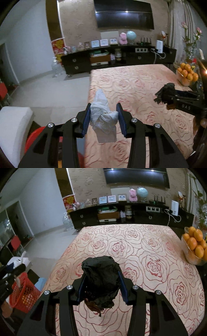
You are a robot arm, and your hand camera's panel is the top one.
Identify the one closer to the camera: the white crumpled wad at (102, 113) or pixel (61, 96).
The white crumpled wad at (102, 113)
At what distance from the camera does pixel (51, 34) appear in feet?
4.0 feet
Can you tell how far pixel (99, 45) is from the camera in feet?
4.0 feet
Can you estimate how far pixel (162, 59) is from pixel (99, 45) in feet?
4.1 feet
how far away is the white crumpled wad at (102, 113) from pixel (152, 63)
I need it in feet.
5.1 feet
How far back from the lens is pixel (64, 81) in feet?
4.4 feet
Guess how far pixel (162, 59) is from the lens. I need it in feet.
3.9 feet
